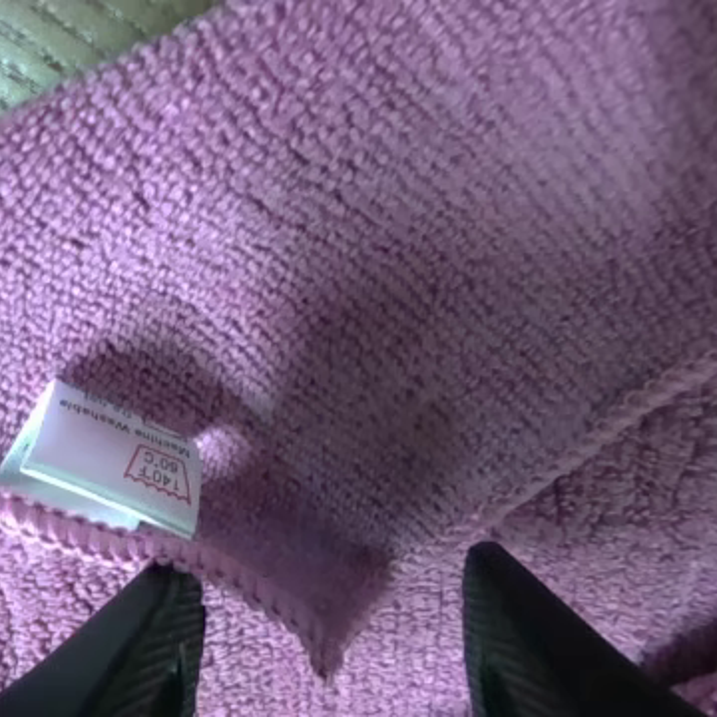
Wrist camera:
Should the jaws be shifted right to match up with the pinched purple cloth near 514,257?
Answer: yes
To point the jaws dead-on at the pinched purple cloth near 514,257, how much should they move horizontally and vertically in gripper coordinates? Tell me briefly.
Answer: Move 2.5 cm to the right and 4.8 cm up.
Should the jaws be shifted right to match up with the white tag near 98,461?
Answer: no
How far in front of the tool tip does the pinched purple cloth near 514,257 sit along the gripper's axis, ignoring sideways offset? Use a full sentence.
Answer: Measured along the approach axis, the fingertips are short of the pinched purple cloth near 514,257 by 1.1 cm.
